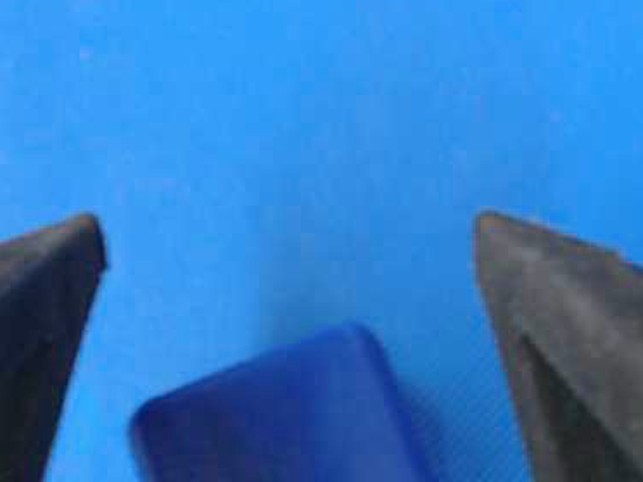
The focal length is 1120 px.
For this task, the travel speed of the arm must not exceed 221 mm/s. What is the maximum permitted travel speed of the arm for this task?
221 mm/s
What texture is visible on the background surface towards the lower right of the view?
The surface shows a fine, ribbed or woven-looking texture.
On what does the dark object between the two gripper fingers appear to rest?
It appears to rest on a bright blue surface.
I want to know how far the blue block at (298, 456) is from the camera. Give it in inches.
5.9 inches.
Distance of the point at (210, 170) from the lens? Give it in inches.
8.2 inches.
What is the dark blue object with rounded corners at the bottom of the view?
A block
